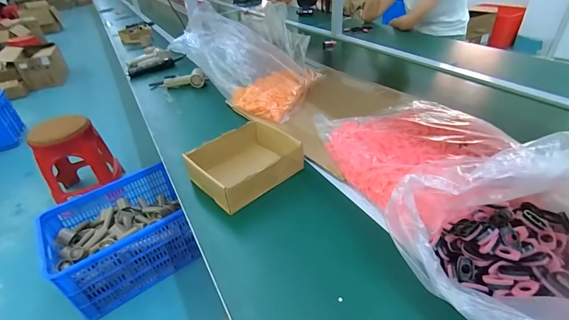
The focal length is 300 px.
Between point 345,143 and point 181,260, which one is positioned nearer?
point 345,143

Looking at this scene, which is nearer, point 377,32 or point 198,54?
point 198,54

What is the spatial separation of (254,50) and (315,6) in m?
1.39

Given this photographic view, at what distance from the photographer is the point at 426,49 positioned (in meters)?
1.70

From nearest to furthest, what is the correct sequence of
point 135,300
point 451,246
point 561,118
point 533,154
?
point 533,154 < point 451,246 < point 135,300 < point 561,118

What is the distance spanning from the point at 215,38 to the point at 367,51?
120.9 centimetres

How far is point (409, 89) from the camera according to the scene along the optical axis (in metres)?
1.83

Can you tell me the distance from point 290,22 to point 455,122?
177.7 centimetres

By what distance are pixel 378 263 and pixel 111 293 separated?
1.18m

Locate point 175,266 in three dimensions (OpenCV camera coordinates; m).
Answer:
(-0.478, 0.465, 1.317)

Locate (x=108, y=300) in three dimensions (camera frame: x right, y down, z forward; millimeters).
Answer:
(-703, 560, 1199)

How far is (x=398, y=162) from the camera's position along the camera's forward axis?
56.8cm

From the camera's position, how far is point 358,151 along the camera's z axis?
2.098 ft

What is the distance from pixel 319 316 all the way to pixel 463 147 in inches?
15.37

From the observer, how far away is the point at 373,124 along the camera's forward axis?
0.68m

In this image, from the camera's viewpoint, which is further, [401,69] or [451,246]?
[401,69]

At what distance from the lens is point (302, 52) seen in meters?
1.20

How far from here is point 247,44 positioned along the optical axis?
0.89 m

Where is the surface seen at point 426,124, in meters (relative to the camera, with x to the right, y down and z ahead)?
(0.295, -0.073, 0.637)

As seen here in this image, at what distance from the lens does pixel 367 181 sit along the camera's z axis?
1.946 feet

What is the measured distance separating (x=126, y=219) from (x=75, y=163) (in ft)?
2.55

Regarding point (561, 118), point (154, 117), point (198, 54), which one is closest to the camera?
point (198, 54)

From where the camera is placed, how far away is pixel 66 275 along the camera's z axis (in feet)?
3.48
